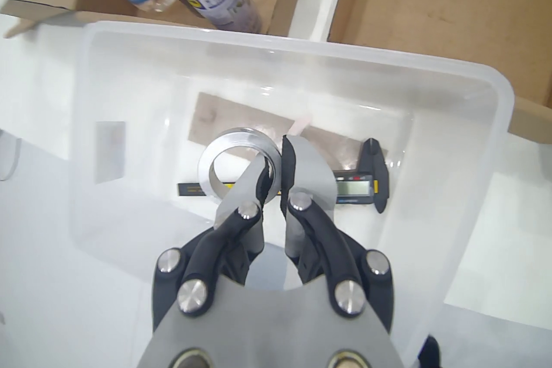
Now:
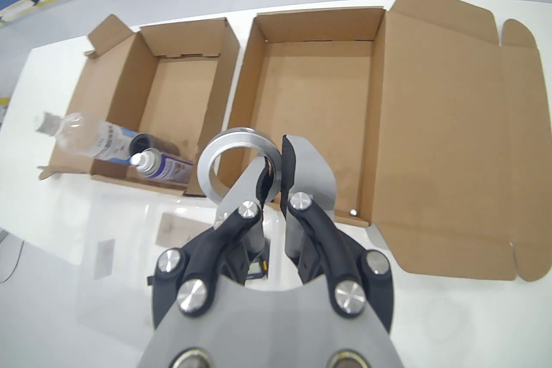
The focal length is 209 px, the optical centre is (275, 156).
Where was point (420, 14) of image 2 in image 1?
out of view
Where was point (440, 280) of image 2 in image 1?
out of view
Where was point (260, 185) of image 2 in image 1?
on the gripper
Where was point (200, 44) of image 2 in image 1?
out of view
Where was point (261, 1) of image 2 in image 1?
out of view
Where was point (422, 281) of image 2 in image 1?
out of view
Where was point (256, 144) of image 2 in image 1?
moved
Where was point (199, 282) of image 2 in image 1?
on the gripper
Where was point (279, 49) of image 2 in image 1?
out of view
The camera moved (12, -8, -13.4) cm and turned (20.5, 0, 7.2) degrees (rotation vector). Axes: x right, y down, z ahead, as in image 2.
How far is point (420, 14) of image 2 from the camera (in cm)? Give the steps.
Same point in image 1: out of view, so can't triangulate
Estimated depth ≈ 29.7 cm
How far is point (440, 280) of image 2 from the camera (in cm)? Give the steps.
Same point in image 1: out of view, so can't triangulate
Estimated depth ≈ 26.5 cm
